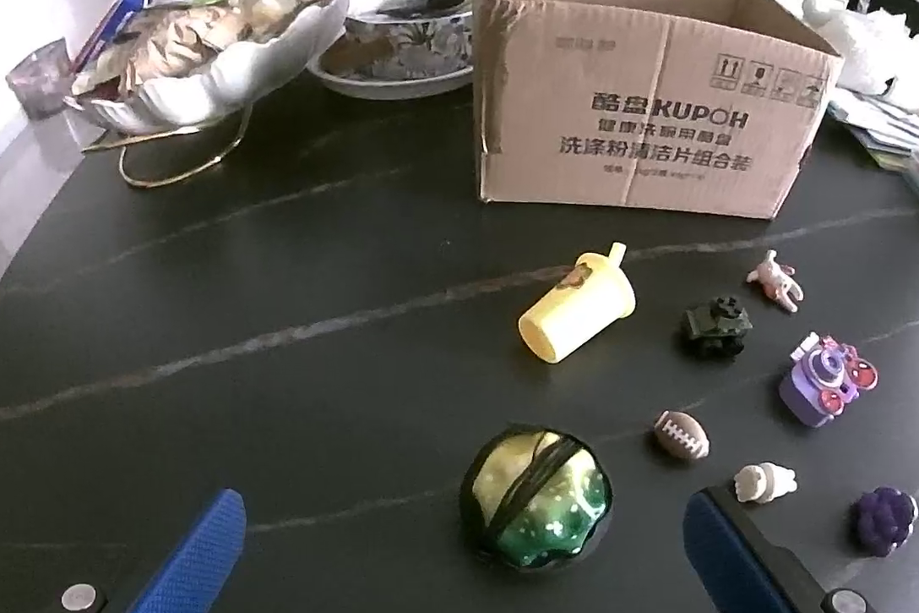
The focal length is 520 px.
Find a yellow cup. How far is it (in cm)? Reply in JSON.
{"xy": [594, 293], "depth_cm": 26.6}
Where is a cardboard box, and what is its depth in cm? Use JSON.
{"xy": [627, 79], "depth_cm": 26.3}
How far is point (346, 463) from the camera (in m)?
0.251
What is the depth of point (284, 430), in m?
0.261
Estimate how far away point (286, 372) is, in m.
0.281
